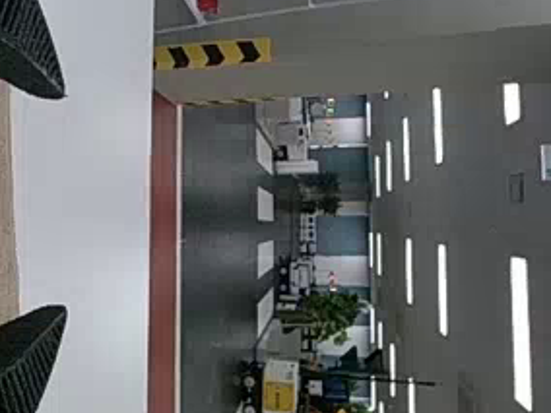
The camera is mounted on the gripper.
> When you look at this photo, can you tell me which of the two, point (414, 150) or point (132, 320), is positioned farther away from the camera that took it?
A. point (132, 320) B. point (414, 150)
B. point (414, 150)
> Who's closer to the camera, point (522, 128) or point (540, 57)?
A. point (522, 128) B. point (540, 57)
B. point (540, 57)
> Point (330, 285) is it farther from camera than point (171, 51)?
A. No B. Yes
B. Yes
